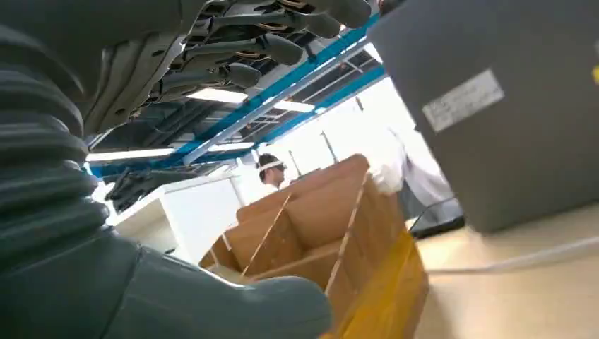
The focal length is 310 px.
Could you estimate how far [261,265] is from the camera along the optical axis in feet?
0.853

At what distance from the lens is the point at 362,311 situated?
0.583 ft

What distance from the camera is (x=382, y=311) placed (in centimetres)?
19.6

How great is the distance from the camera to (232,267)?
1.166 feet

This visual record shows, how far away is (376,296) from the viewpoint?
195mm

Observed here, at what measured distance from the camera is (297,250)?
306 mm
